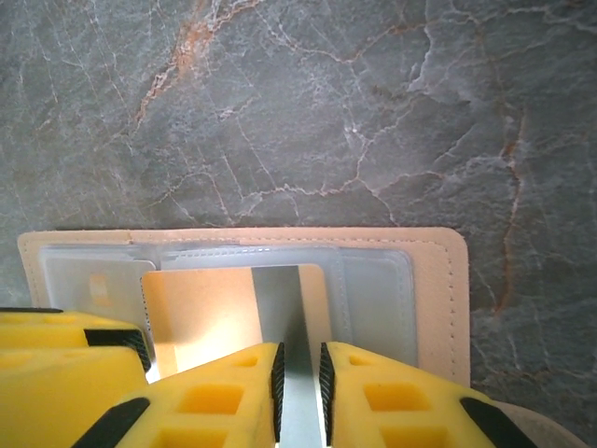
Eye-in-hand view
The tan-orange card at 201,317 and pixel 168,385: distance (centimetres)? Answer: 4.3 cm.
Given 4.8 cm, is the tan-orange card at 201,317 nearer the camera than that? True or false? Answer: False.
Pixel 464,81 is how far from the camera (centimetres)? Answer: 7.4 cm.
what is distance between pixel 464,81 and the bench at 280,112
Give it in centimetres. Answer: 4.3 cm.
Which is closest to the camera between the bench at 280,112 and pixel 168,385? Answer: Pixel 168,385.
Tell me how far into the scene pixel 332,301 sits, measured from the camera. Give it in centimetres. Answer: 9.3 cm.
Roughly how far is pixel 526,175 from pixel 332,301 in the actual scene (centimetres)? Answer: 5.2 cm.
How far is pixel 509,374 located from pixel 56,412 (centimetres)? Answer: 9.8 cm.
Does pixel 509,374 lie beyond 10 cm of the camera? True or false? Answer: False.
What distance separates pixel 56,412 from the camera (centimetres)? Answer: 7.4 cm.
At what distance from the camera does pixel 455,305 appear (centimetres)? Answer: 8.1 cm.
